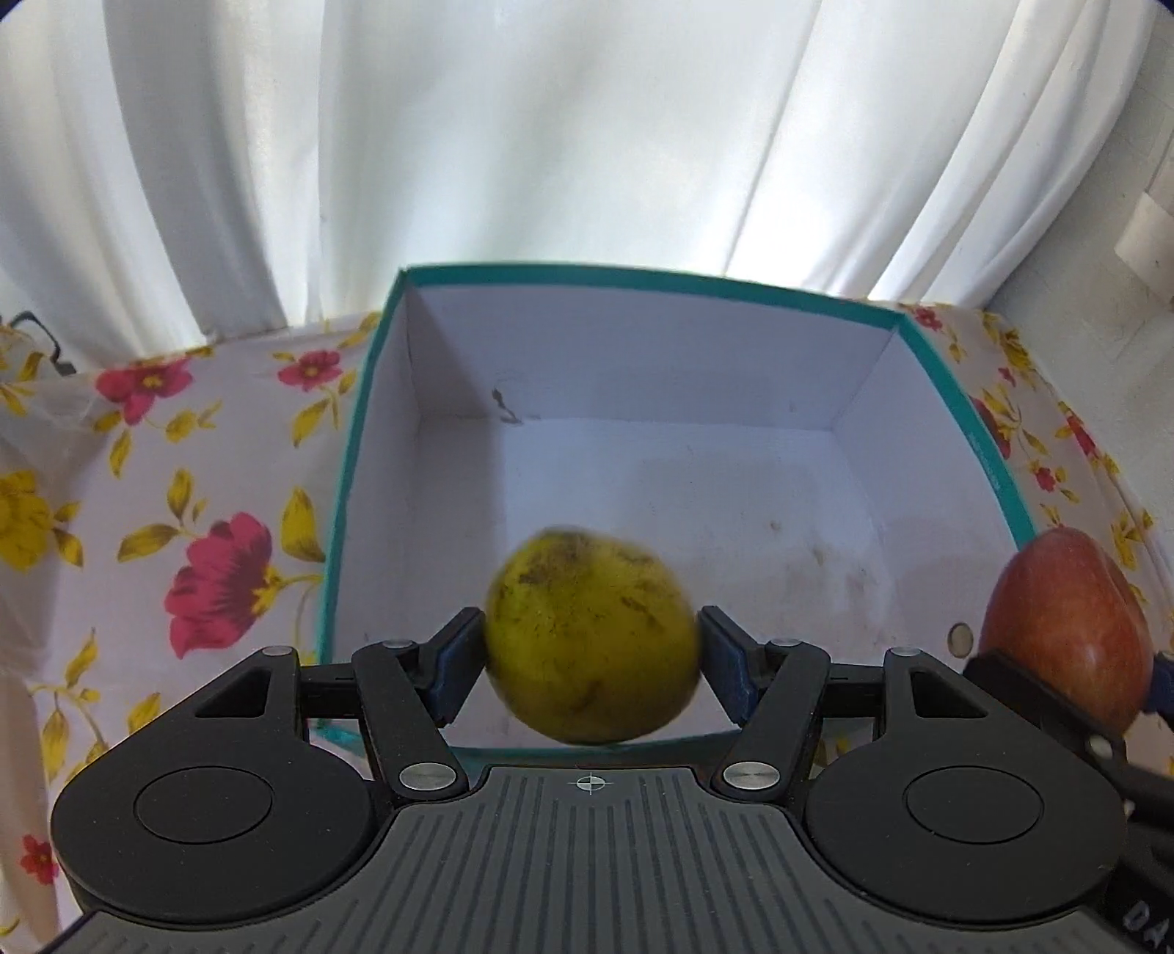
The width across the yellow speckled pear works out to 5.0 centimetres.
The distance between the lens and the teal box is 19.7 centimetres.
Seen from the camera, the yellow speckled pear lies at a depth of 11.3 centimetres.
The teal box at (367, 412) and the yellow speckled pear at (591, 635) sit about 13.4 centimetres from each other.
